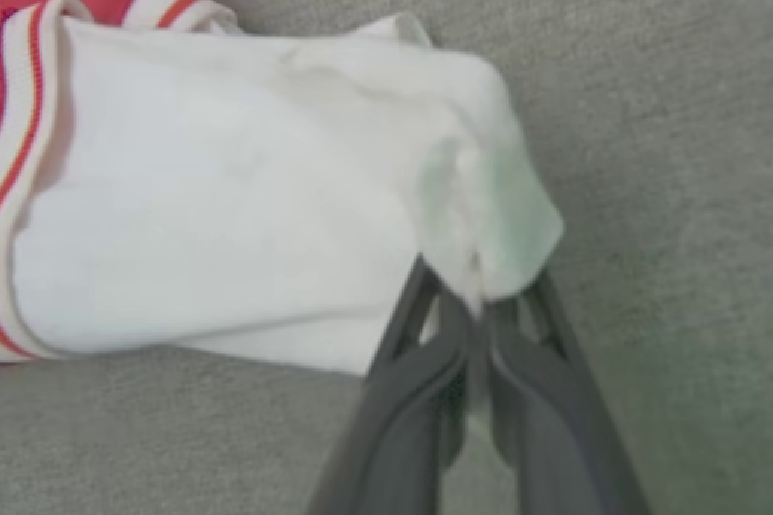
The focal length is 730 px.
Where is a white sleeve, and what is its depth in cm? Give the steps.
Pixel: (267, 161)
Edges: (287, 37), (287, 362)
Size in the image = 362 - 37 = 325 px
Physical size ~ 6.0 cm
Depth = focal length * physical size / size in the image = 730 * 6.0 / 325 = 13.5 cm
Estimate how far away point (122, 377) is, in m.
0.158
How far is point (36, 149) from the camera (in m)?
0.145
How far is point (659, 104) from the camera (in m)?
0.129
